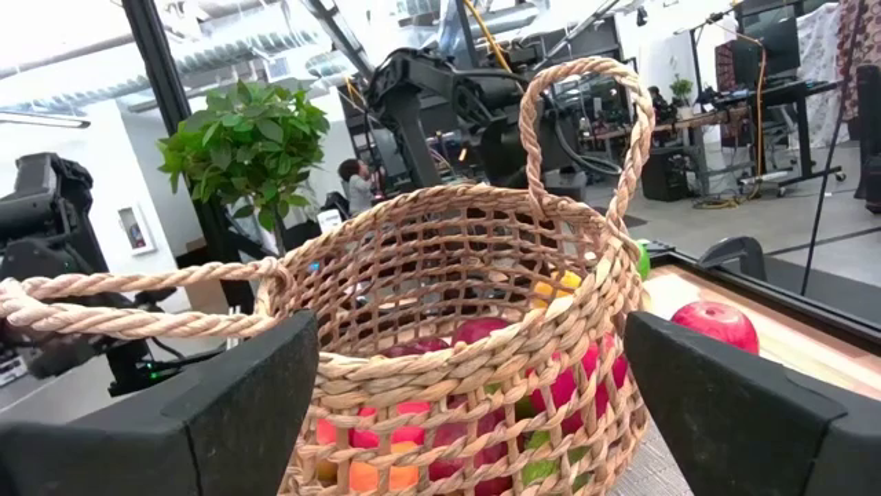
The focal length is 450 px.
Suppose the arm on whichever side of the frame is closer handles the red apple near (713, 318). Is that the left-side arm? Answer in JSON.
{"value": "no"}
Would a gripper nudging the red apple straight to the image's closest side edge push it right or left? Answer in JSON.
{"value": "right"}
